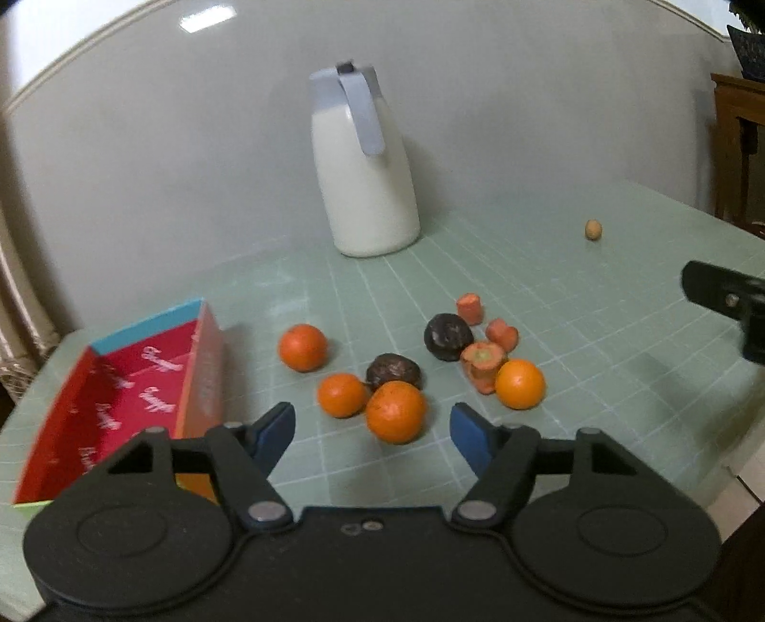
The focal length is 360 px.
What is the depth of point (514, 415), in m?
0.213
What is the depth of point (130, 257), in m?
0.547
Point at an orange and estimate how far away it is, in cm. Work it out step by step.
Location: (397, 406)
Endpoints: (382, 440), (410, 384)
Apparent size = √((410 - 382)² + (440 - 384)²) = 63 px
Physical size ≈ 3.7 cm
Distance = focal length × physical size / apparent size = 360 × 3.7 / 63 = 21.1 cm
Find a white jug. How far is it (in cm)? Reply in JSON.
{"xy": [359, 156], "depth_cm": 40.7}
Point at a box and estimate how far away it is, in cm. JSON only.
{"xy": [155, 372], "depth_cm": 33.7}
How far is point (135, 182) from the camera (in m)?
0.488
